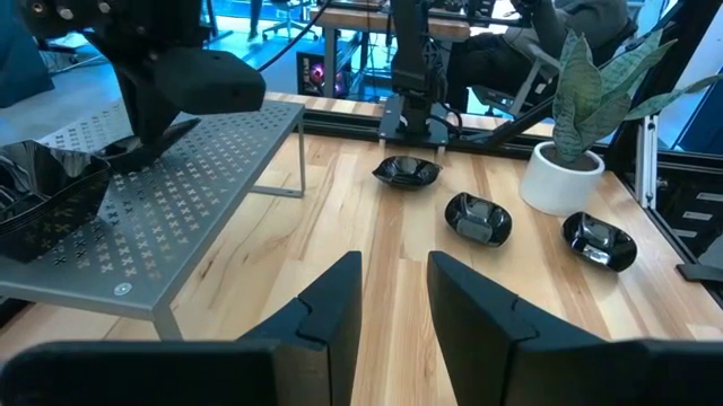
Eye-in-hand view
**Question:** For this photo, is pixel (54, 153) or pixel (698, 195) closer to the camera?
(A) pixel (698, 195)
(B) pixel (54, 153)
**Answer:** (B) pixel (54, 153)

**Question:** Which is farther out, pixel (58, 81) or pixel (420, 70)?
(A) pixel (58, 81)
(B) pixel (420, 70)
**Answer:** (A) pixel (58, 81)

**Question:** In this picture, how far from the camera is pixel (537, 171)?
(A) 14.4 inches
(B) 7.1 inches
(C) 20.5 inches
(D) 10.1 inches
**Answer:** (C) 20.5 inches

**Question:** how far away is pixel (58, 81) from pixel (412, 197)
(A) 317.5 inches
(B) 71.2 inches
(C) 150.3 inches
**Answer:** (C) 150.3 inches

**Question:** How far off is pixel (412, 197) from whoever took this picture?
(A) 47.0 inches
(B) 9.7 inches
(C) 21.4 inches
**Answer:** (C) 21.4 inches

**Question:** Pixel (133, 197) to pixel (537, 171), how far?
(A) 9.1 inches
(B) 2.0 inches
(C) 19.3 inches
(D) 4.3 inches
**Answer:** (C) 19.3 inches

